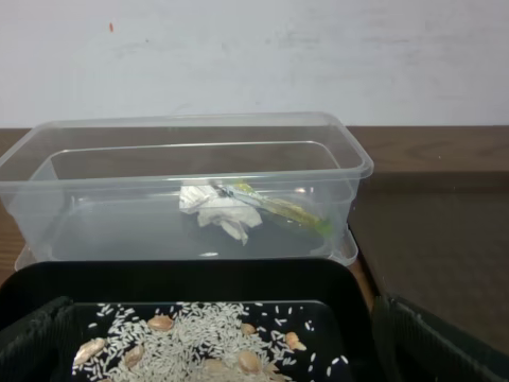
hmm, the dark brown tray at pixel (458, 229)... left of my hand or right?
I'm going with right.
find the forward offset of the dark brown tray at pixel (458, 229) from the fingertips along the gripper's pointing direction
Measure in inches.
Roughly 9.2in ahead of the tips.
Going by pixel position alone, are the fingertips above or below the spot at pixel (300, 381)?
In the image, the fingertips are above the spot at pixel (300, 381).
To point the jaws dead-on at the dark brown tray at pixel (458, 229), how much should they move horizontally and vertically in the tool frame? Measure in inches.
Move the gripper 9.7in right and 4.8in down.
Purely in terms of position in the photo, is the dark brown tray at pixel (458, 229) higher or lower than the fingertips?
The dark brown tray at pixel (458, 229) is higher in the photo.
